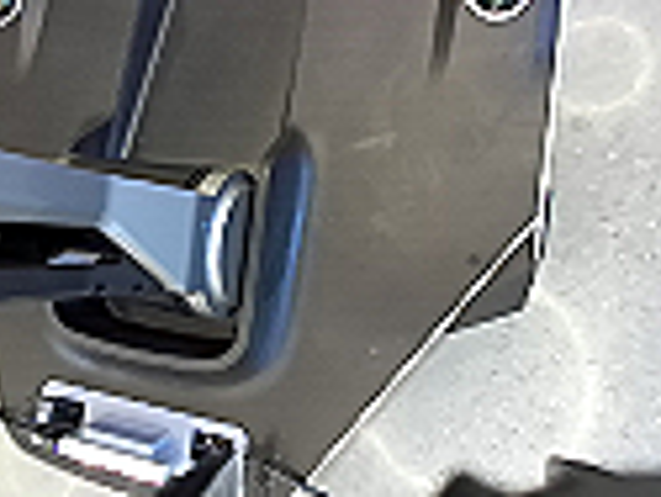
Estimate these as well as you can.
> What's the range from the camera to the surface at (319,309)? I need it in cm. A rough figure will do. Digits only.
40
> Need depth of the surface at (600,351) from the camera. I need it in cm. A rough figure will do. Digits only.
63
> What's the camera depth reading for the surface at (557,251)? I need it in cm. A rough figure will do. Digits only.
64
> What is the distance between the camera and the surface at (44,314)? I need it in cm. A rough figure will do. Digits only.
45
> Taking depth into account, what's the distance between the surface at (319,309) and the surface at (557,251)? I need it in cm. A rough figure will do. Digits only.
40
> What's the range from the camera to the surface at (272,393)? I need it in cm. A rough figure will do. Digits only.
40
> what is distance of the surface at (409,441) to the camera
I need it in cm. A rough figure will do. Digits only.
69
